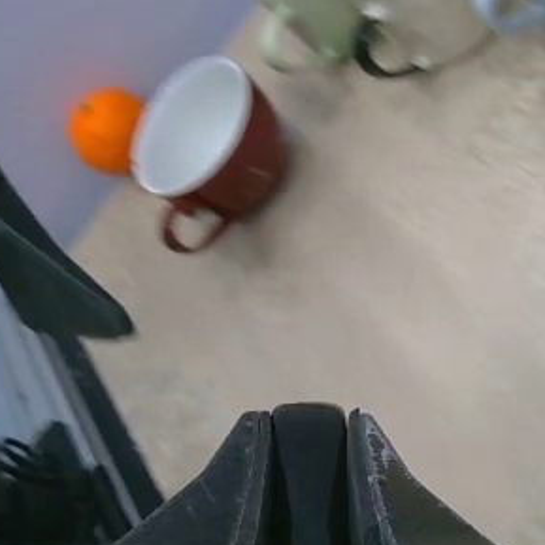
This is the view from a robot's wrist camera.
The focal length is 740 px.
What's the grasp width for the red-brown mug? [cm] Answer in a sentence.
I'd say 10.9 cm.
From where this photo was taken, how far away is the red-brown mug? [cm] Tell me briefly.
50.8 cm from the camera.
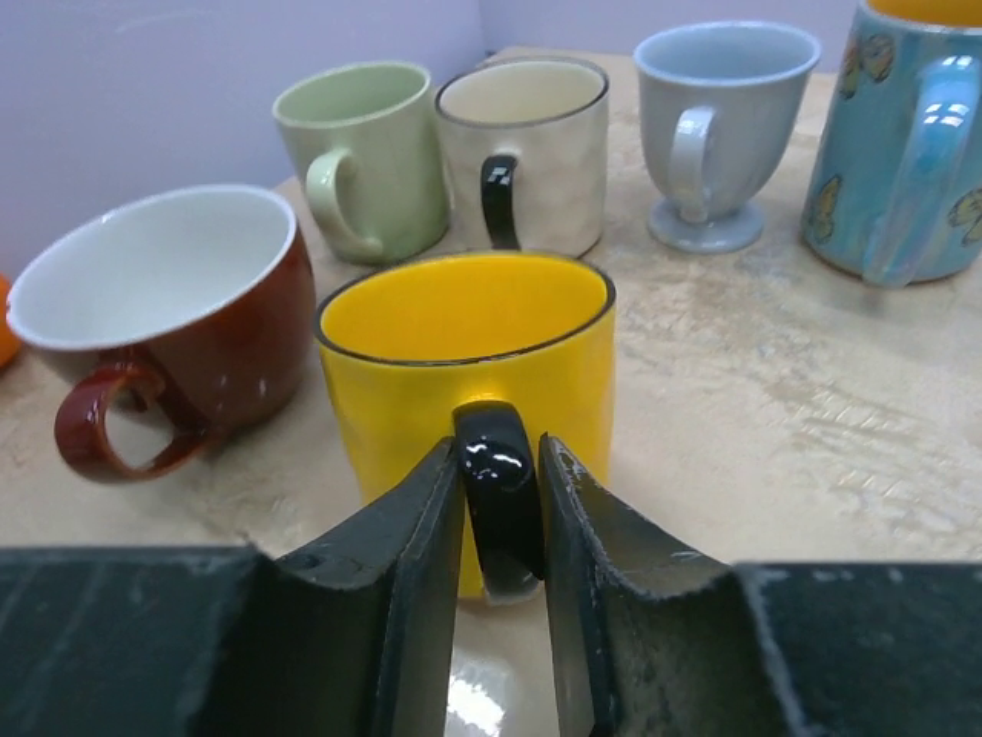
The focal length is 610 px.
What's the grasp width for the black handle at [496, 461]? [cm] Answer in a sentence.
I'd say 1.4 cm.
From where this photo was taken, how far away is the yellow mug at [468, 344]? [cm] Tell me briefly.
21.8 cm from the camera.
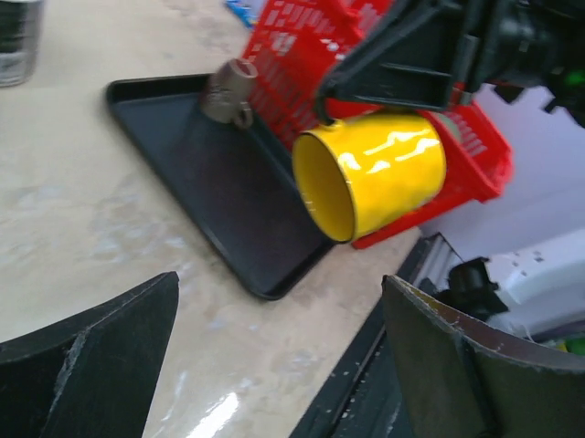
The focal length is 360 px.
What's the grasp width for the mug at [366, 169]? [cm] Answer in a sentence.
I'd say 7.8 cm.
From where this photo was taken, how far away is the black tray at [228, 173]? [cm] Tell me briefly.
51.6 cm from the camera.
